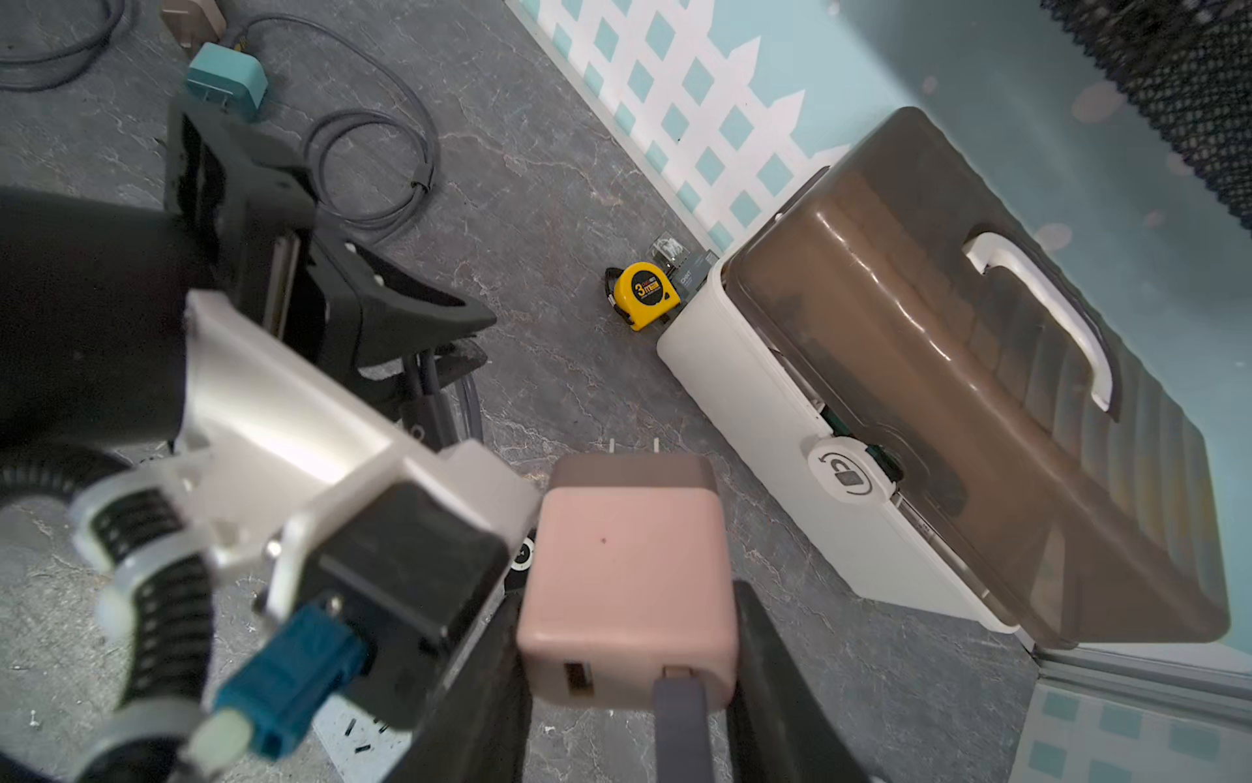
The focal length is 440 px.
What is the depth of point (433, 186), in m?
0.414
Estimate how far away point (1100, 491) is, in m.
0.235
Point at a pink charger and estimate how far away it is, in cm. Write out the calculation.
Location: (628, 607)
Edge pixels: (528, 579), (731, 582)
Span in pixels = √((731 − 528)² + (582 − 579)²) = 203 px
Physical span ≈ 3.8 cm
Depth = focal length × physical span ÷ span in pixels = 440 × 3.8 ÷ 203 = 8.2 cm
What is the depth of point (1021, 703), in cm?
46.3
